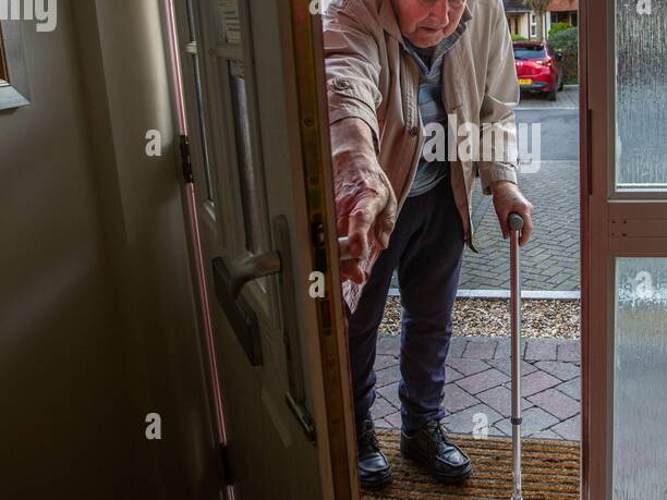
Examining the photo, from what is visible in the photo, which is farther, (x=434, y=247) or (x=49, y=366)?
(x=434, y=247)

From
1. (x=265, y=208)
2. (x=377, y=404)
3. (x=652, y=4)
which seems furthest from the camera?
(x=377, y=404)

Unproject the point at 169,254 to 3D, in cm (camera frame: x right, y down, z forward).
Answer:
(-37, 0, 172)

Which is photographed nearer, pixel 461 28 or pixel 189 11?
pixel 189 11

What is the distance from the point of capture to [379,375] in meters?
3.30

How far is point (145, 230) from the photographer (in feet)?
5.33

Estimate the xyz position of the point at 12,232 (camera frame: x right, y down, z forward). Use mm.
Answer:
(-566, -39, 1392)

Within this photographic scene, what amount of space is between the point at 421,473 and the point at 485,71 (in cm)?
142

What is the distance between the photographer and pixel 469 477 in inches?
93.8

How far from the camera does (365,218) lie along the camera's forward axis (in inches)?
56.4

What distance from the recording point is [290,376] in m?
1.06

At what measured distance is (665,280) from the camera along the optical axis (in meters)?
1.51

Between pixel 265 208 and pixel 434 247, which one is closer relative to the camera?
pixel 265 208

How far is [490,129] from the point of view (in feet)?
6.81

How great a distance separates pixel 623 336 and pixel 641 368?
0.11 meters

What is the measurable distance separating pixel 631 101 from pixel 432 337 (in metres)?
1.15

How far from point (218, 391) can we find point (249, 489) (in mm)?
297

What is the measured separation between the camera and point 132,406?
5.53ft

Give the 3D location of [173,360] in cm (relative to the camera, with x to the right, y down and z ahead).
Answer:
(-36, 26, 176)

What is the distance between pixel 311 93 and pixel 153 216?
2.75 feet

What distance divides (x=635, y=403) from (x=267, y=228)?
1.12 metres

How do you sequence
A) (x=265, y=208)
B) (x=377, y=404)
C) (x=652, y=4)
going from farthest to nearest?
(x=377, y=404), (x=652, y=4), (x=265, y=208)

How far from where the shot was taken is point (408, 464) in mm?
2506
